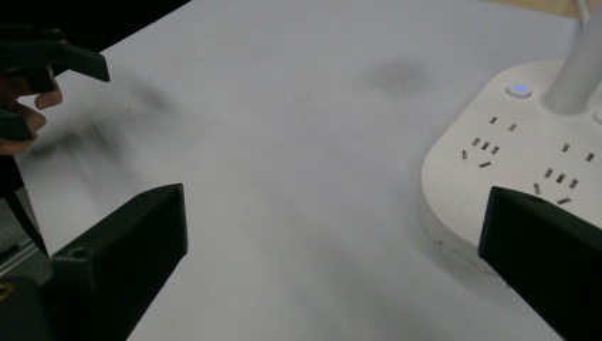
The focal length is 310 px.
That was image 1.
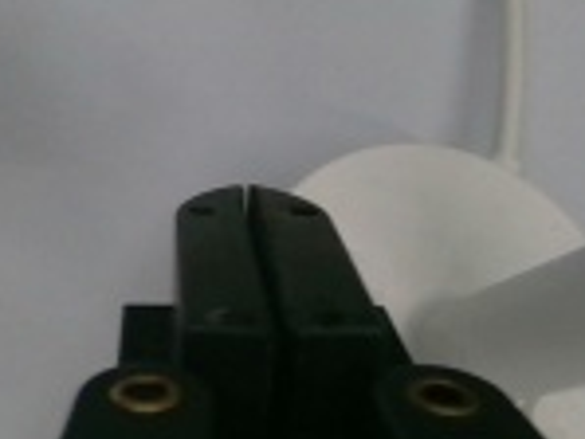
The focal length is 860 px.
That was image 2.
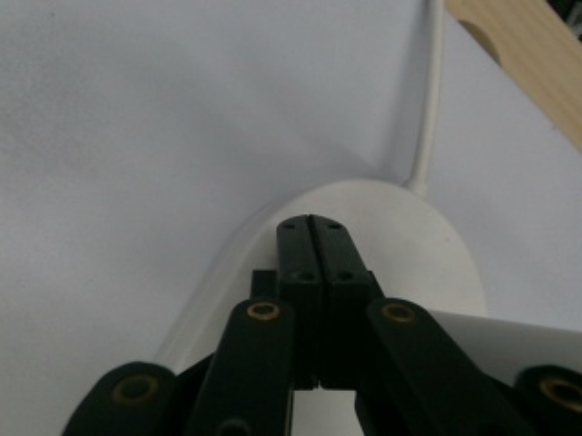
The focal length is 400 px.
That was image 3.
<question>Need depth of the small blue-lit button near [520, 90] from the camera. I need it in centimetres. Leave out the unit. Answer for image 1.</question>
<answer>22.3</answer>
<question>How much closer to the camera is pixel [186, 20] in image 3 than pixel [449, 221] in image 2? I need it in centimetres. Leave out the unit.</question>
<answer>5.9</answer>
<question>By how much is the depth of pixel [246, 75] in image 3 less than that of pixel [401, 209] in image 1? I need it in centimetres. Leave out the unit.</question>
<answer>7.4</answer>
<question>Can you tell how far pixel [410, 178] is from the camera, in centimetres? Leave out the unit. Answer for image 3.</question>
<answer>15.8</answer>
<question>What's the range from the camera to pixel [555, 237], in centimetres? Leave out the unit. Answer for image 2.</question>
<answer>21.1</answer>
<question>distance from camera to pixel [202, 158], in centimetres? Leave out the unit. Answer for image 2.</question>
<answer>21.4</answer>
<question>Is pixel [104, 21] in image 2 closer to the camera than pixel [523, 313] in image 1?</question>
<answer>No</answer>
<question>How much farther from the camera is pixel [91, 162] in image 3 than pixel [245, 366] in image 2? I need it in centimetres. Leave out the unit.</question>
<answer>4.8</answer>
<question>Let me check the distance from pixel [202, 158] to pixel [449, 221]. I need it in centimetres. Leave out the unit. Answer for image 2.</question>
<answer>6.1</answer>
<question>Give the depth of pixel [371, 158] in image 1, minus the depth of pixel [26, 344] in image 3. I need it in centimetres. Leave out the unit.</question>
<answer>14.3</answer>
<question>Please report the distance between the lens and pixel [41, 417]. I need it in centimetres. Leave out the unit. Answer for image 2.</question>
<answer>17.9</answer>
